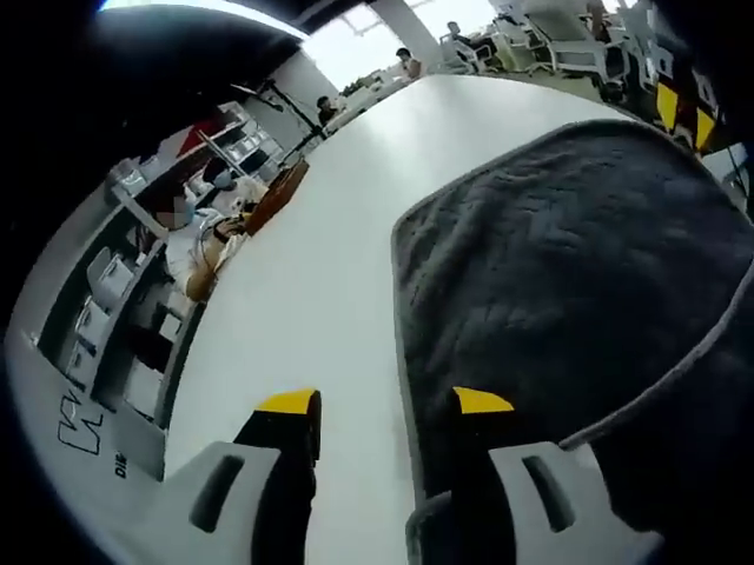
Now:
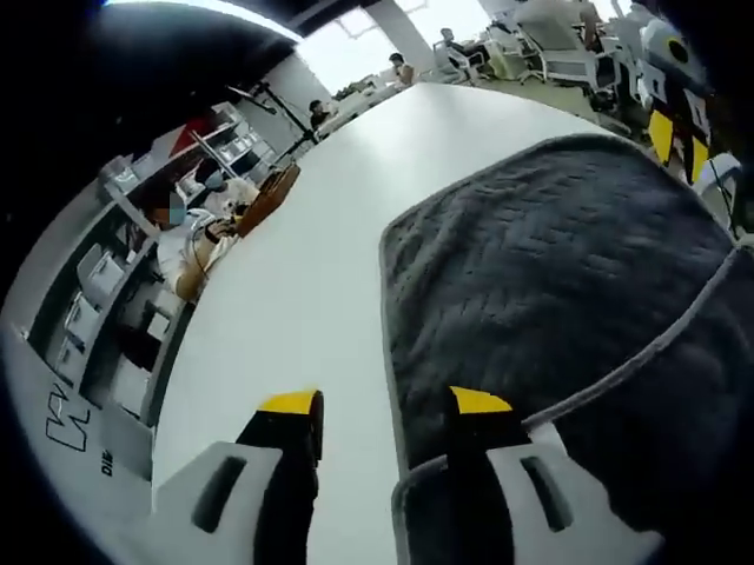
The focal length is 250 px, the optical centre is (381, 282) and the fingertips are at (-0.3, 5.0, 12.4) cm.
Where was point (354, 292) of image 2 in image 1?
[364, 291]
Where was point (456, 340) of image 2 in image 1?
[479, 347]
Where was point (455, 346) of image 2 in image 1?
[476, 352]
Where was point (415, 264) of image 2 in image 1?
[430, 260]
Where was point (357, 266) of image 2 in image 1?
[368, 263]
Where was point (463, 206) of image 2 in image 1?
[483, 195]
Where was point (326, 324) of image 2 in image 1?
[335, 324]
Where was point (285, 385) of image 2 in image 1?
[291, 386]
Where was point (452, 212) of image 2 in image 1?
[472, 202]
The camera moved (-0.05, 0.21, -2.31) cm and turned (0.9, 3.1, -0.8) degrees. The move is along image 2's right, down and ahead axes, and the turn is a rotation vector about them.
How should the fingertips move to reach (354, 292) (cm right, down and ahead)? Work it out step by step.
In image 1: (364, 291)
Lens distortion: small
Corrected for the turn = (364, 291) rotated by (-0.9, -3.1, 0.8) degrees = (350, 295)
Parallax in x = 350 − 354 = -4 px, too small to triangulate
Estimated depth ≈ 26.5 cm
Right of the camera = (x − centre x) × depth ÷ focal length = (354 − 381) × 26.5 ÷ 250 = -2.9 cm
Down from the camera = (y − centre y) × depth ÷ focal length = (292 − 282) × 26.5 ÷ 250 = 1.1 cm
Offset = (right, down, depth) − fingertips = (-2.9, 1.1, 26.5) − (-0.3, 5.0, 12.4) = (-2.6, -3.9, 14.1) cm
Is that point where the fingertips would close? no
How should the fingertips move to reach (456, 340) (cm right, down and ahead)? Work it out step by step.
In image 1: (479, 347)
Lens distortion: too large to triangulate
Estimated depth ≈ 16.2 cm
Right of the camera ≈ 5.2 cm
Down from the camera ≈ 4.0 cm
Offset = (right, down, depth) − fingertips = (5.2, 4.0, 16.2) − (-0.3, 5.0, 12.4) = (5.5, -1.0, 3.8) cm
Is that point where the fingertips would close? no
